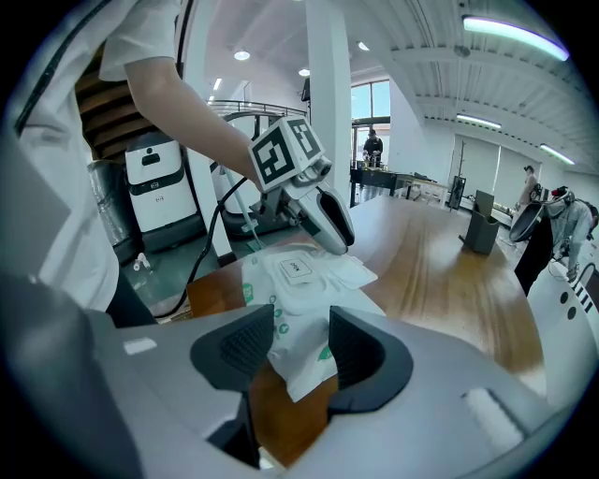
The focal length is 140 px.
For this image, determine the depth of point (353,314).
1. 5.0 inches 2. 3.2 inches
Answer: 2.
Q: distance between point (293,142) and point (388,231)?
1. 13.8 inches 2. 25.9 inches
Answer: 1.
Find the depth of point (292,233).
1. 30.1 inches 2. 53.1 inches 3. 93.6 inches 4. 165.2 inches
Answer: 2.
